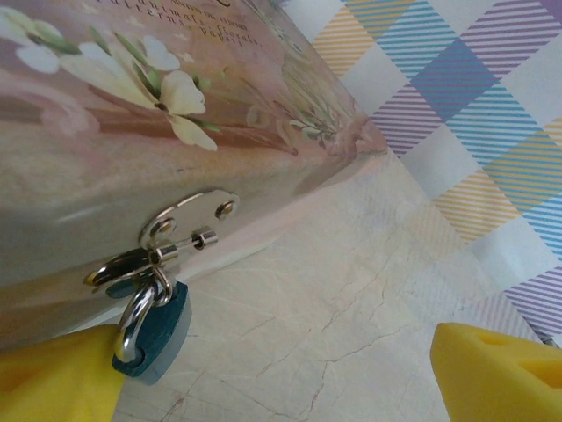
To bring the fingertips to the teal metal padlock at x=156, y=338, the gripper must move 1 inch to the left, 0 inches up and 0 inches back.
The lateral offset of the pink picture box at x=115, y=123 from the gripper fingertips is 1 inch to the left.
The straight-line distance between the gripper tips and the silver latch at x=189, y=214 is 2 inches.
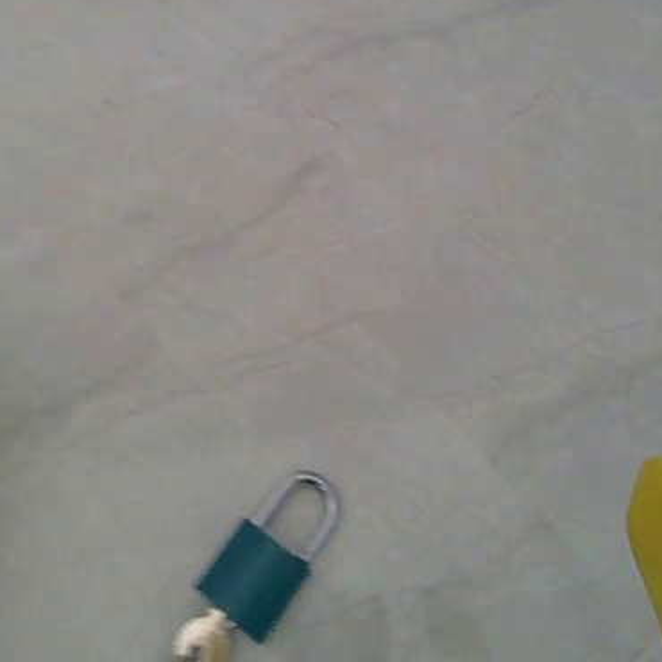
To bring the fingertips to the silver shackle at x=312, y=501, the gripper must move 1 inch to the right, 4 inches down and 4 inches forward.
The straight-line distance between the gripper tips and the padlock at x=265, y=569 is 5 inches.
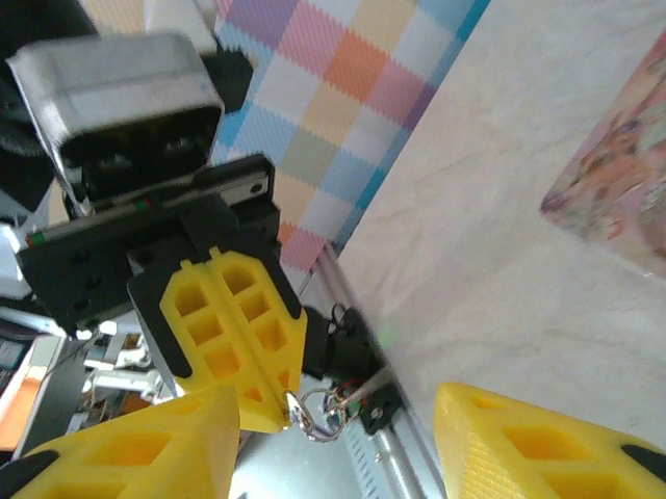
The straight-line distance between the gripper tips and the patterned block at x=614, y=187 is 10 inches.
